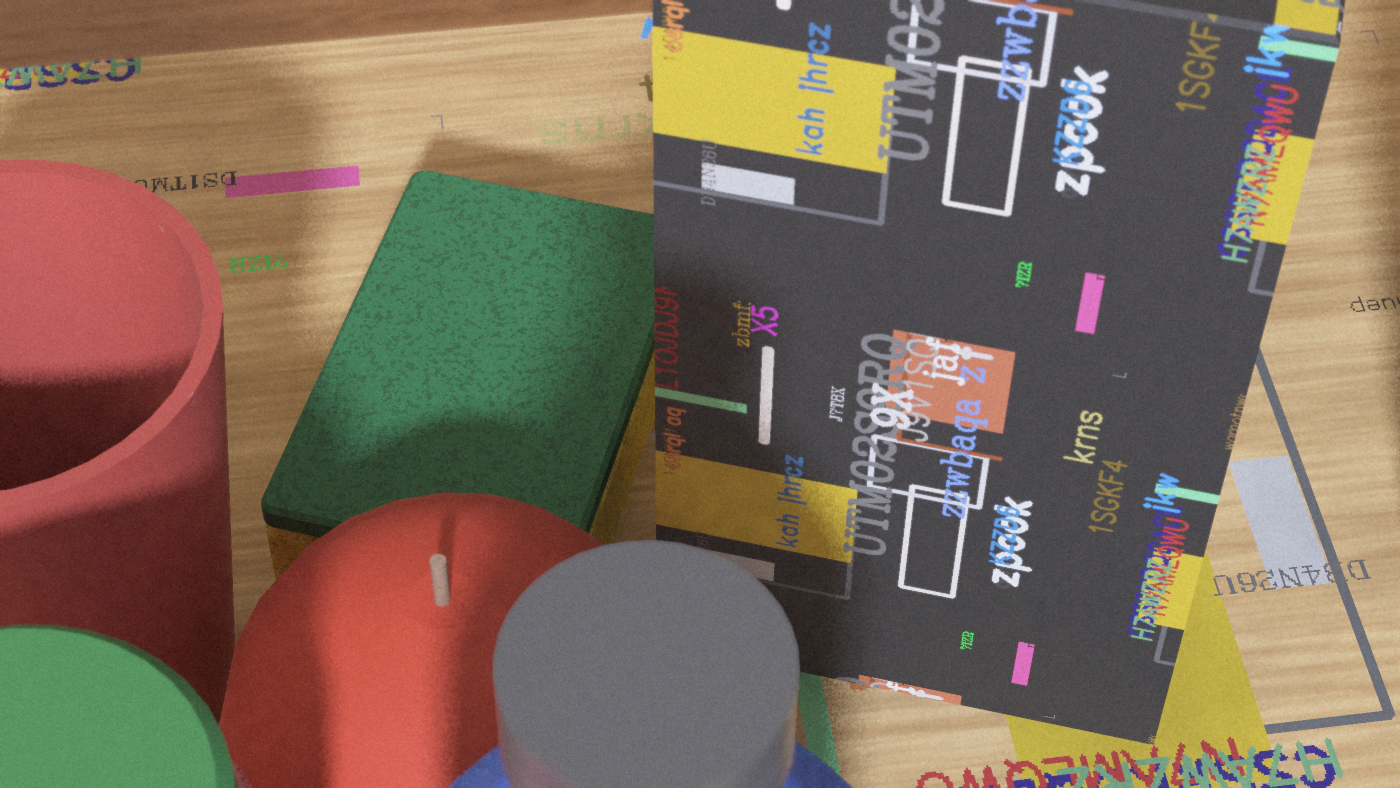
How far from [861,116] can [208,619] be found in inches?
5.79

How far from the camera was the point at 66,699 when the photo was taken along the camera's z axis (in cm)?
31.9

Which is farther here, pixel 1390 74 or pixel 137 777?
pixel 1390 74

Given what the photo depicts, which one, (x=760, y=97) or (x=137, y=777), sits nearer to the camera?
(x=137, y=777)

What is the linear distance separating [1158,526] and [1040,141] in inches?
3.33

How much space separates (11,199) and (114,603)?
69mm

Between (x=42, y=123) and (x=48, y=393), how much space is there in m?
0.134

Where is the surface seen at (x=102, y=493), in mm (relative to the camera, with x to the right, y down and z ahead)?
(-88, 15, 380)

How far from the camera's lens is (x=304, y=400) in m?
0.515

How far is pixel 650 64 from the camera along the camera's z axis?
578 mm

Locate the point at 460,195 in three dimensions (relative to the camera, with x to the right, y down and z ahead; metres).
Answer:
(-0.047, -0.039, 0.513)

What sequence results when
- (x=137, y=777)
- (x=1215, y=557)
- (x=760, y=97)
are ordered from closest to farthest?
(x=137, y=777) → (x=760, y=97) → (x=1215, y=557)

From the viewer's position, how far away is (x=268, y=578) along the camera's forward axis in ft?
1.598

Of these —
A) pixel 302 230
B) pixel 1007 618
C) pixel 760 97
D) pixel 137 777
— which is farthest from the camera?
pixel 302 230

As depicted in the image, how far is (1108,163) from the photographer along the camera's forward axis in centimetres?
36.0

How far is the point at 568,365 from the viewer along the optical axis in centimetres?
48.5

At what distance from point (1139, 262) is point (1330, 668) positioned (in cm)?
13.4

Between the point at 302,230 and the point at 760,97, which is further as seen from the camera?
the point at 302,230

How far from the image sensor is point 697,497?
44.1 cm

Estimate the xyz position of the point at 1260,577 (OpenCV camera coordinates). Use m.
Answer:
(0.106, 0.035, 0.489)

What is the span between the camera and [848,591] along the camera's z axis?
45.1 cm

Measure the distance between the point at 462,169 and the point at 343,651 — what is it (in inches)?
7.23

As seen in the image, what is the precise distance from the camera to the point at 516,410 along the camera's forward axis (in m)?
0.478
